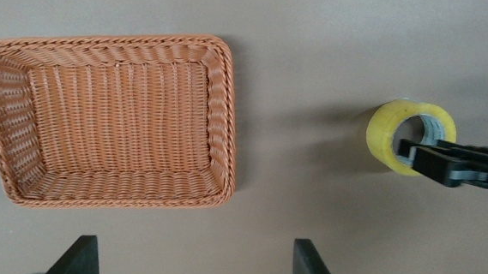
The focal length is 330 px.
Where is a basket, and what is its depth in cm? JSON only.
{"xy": [227, 128], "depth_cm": 46.5}
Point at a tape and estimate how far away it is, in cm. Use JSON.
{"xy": [386, 132], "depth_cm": 47.5}
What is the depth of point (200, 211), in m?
0.562
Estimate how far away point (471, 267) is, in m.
0.584
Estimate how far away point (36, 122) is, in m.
0.523
